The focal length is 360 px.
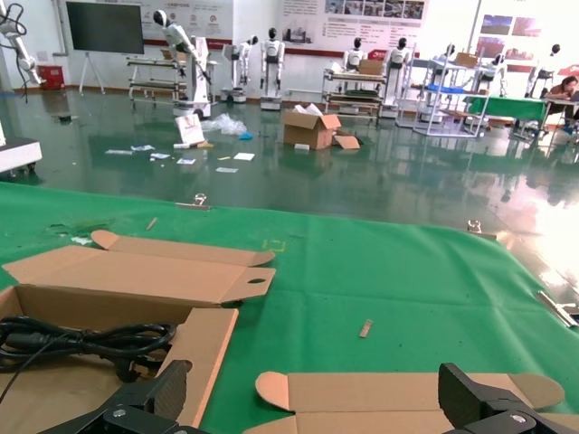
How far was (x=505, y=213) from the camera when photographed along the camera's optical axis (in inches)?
106.85

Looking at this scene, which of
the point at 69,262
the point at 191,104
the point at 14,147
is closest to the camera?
the point at 69,262

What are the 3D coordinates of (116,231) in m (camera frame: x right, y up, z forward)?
(-0.317, -0.021, 0.638)

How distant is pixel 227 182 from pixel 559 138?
15.560 ft

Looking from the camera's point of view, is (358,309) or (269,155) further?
(269,155)

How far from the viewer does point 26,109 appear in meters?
4.585

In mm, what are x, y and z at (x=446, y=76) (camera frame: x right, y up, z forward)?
(2054, 1896, 4661)

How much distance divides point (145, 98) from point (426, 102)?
168.84 inches

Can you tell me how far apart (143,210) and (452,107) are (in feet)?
16.811

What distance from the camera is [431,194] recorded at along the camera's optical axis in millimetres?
2987

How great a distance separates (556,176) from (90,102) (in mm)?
6071

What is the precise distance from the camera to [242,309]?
1.537 ft

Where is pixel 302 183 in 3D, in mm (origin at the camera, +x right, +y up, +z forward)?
(96, 305, 3064)

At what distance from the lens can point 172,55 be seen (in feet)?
16.660

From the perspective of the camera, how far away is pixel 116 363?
35.0cm

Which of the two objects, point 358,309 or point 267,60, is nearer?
point 358,309

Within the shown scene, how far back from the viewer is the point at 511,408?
0.355 feet

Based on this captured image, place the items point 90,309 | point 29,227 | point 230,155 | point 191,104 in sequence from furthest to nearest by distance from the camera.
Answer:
1. point 191,104
2. point 230,155
3. point 29,227
4. point 90,309

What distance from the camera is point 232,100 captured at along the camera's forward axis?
5.738 m

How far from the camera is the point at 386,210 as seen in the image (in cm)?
267.7

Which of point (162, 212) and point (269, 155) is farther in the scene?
point (269, 155)

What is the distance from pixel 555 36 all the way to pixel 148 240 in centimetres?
623.0

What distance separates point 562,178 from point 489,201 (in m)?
1.328
